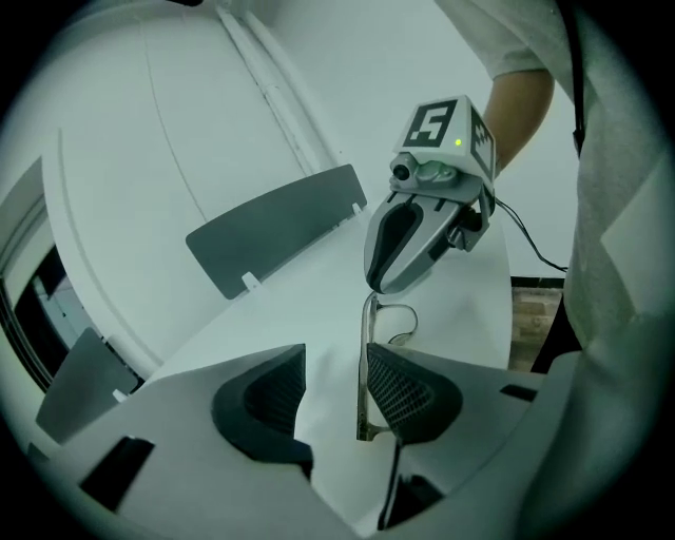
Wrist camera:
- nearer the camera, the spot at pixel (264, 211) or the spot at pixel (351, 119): the spot at pixel (264, 211)
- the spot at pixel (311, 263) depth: 18.1 inches
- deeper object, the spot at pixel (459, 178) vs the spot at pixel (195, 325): the spot at pixel (195, 325)
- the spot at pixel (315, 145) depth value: 29.9 inches
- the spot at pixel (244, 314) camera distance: 14.3 inches
